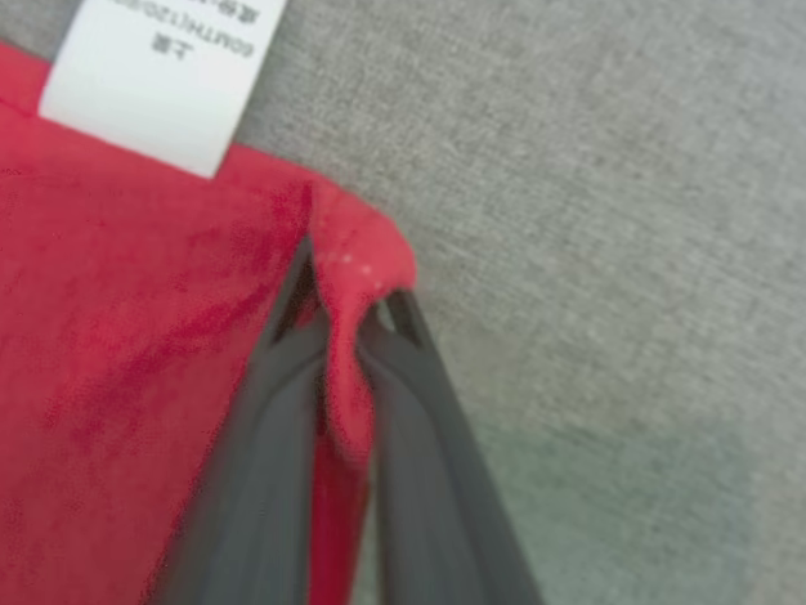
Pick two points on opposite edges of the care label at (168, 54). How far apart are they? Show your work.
Real size: about 2.6 cm
Endpoints: (75, 17), (251, 88)
Apparent size = sqrt((251 - 75)^2 + (88 - 17)^2) = 190 px
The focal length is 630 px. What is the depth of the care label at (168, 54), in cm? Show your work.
Distance = focal length * real size / apparent size = 630 * 2.6 / 190 = 8.6 cm
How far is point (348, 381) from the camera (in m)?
0.075
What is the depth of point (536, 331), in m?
0.101
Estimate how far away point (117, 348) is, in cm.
8.9
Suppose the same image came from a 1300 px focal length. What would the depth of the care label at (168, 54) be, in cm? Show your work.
Distance = focal length * real size / apparent size = 1300 * 2.6 / 190 = 17.8 cm
